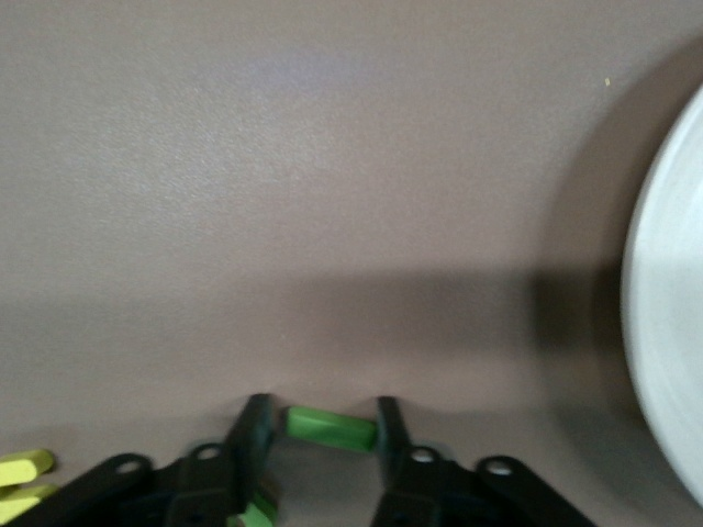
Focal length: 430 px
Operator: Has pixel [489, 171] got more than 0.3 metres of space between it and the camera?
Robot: no
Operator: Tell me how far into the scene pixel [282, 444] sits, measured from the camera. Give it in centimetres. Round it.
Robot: 16
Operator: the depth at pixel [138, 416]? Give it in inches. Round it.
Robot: 6
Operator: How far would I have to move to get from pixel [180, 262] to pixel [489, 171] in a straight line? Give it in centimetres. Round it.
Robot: 11
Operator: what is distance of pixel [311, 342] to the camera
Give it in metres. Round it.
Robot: 0.15
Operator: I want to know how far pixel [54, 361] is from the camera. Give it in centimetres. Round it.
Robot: 16
